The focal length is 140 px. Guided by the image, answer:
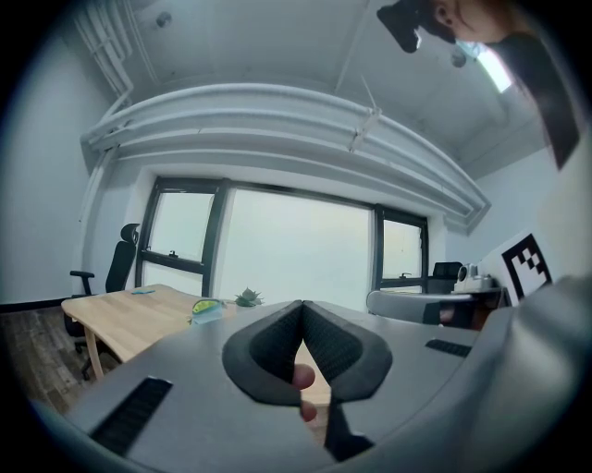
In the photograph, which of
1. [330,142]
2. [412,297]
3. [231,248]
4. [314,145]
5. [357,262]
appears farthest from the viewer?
[357,262]

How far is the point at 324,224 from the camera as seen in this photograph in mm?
1408

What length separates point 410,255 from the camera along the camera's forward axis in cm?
148.8

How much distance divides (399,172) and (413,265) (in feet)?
3.857

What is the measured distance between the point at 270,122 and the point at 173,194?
4.230ft

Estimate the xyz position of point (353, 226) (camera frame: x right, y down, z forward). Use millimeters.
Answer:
(595, -83, 1449)

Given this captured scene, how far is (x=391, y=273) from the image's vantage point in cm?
139.9

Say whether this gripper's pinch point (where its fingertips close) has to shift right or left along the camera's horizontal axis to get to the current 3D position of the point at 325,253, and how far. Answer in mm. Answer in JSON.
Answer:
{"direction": "right", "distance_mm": 253}

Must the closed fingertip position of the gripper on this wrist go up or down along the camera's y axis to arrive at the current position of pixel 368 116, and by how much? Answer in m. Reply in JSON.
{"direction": "up", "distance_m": 0.800}

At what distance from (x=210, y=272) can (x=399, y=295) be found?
4.440 feet

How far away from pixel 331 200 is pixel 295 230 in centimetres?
49.7

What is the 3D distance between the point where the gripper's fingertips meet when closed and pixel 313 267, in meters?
1.249

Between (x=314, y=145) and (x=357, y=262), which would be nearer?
(x=314, y=145)

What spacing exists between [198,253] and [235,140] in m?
1.103

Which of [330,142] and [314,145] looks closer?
[330,142]

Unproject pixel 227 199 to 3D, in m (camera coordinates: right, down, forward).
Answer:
(-0.707, -0.350, 1.268)

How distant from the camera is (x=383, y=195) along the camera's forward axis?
124.7cm

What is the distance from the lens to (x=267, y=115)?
30.42 inches

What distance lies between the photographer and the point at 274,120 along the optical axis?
798 mm

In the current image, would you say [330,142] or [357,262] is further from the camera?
[357,262]

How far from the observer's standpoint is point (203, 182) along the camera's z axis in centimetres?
124.3

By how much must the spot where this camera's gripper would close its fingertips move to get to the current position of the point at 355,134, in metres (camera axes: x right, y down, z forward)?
(0.406, -0.785, 0.739)

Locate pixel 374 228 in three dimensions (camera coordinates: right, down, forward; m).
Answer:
(0.840, -0.065, 1.447)

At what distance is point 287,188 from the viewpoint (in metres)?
1.370

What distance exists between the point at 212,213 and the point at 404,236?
2.174 meters

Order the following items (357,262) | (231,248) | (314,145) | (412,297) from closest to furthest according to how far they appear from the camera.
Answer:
(412,297)
(314,145)
(231,248)
(357,262)

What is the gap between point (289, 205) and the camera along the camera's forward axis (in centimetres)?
139.2
